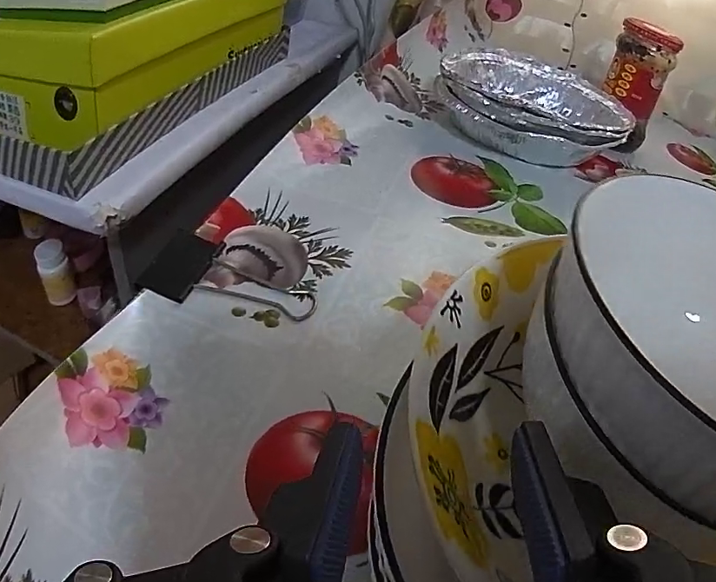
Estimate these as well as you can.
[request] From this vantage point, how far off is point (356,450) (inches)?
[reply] 4.2 inches.
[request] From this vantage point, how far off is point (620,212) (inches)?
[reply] 5.5 inches.
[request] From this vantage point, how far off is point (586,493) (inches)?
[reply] 3.4 inches.
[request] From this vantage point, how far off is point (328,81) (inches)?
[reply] 25.5 inches.
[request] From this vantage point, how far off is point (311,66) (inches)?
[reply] 22.2 inches.
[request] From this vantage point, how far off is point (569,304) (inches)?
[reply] 4.7 inches.
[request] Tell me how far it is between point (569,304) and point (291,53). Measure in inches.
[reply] They're about 21.3 inches apart.
